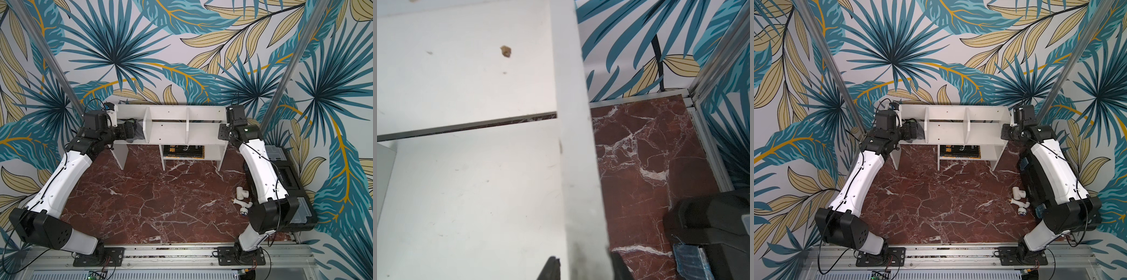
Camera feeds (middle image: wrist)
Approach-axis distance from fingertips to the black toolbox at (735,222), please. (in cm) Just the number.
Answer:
10.1
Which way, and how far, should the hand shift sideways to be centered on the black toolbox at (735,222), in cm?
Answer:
18.1 right
